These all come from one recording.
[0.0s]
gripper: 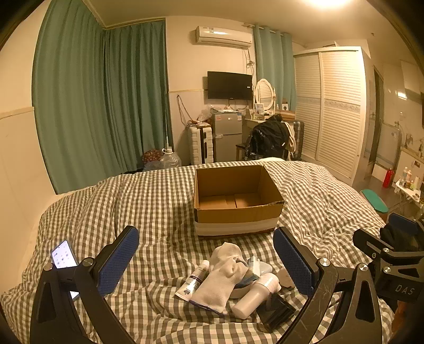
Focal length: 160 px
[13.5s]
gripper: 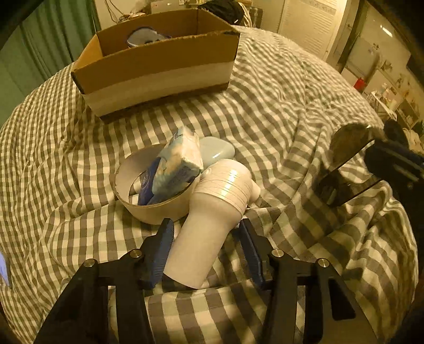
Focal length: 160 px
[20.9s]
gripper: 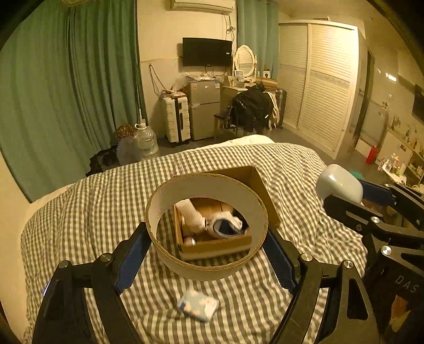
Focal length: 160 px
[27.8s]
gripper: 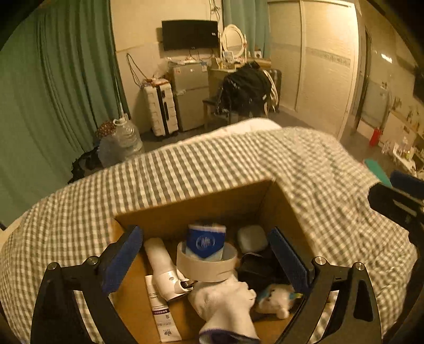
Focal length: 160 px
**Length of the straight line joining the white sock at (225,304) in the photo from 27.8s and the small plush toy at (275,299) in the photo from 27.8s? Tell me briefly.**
Around 0.070 meters.

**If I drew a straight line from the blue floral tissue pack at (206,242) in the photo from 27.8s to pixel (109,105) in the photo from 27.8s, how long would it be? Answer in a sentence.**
My estimate is 2.129 meters.

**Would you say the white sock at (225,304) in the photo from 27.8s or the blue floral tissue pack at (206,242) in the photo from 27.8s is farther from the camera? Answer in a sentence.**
That's the blue floral tissue pack.

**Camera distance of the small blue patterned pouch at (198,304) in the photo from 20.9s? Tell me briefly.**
Approximately 0.254 meters.

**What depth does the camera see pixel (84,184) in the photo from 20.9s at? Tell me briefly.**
Close to 0.473 meters.

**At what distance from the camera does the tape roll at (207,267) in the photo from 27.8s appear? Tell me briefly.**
About 0.165 meters.

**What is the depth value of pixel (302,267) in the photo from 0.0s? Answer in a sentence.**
The depth is 0.067 meters.

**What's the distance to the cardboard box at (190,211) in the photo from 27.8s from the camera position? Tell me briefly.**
Close to 0.205 meters.

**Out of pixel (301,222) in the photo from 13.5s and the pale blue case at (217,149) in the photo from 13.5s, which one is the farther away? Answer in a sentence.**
The pale blue case at (217,149) in the photo from 13.5s sits farther back.

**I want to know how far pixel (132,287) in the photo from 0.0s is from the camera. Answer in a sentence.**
Its depth is about 0.282 meters.

